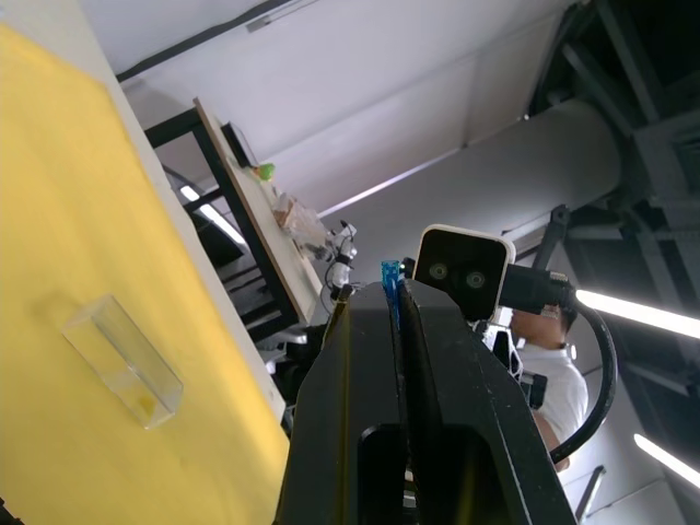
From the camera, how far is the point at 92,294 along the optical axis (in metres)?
0.303

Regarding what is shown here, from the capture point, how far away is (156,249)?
0.473m

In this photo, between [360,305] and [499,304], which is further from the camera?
[499,304]

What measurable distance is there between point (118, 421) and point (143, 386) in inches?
0.96

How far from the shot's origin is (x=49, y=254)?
279 mm

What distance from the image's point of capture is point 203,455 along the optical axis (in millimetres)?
350

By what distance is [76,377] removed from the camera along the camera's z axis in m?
0.248

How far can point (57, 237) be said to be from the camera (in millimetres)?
296

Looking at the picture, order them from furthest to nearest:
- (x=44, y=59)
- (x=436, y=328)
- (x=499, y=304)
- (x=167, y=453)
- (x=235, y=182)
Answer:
(x=235, y=182)
(x=44, y=59)
(x=167, y=453)
(x=499, y=304)
(x=436, y=328)

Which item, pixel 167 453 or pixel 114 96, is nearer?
pixel 167 453

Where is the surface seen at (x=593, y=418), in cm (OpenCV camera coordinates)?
(10.5, 6.7, 17.3)

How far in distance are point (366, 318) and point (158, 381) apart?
0.851ft

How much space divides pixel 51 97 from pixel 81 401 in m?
0.298

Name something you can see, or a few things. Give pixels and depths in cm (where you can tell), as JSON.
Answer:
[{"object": "clear cover", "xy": [120, 357]}, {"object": "small teal-blue fuse", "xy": [389, 275], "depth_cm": 9.9}]

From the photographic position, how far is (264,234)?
4.444ft

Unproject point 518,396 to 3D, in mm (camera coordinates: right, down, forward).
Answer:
(27, 21, 64)

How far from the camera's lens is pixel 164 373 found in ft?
0.984
